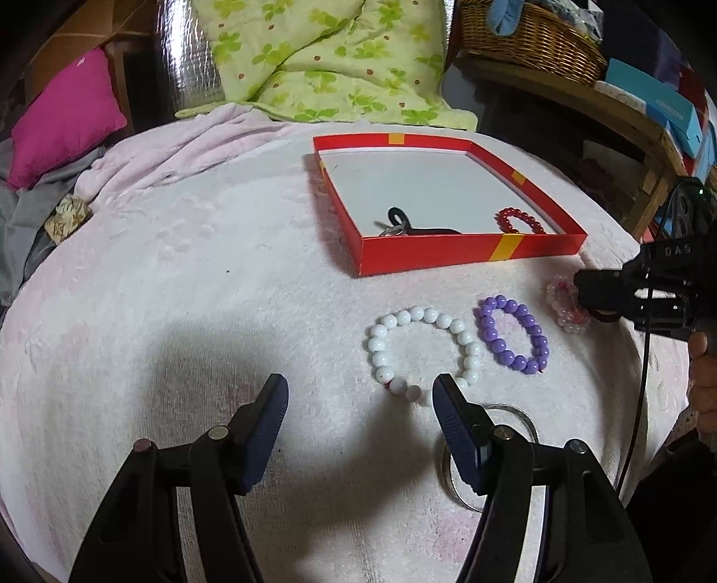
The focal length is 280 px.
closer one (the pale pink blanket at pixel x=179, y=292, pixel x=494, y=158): The pale pink blanket at pixel x=179, y=292.
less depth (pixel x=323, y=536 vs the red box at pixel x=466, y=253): Pixel x=323, y=536.
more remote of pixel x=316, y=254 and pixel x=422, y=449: Pixel x=316, y=254.
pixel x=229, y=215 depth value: 248 millimetres.
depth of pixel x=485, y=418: 79 millimetres.
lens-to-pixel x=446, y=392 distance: 99 millimetres.
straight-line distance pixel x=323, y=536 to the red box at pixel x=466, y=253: 203 millimetres.
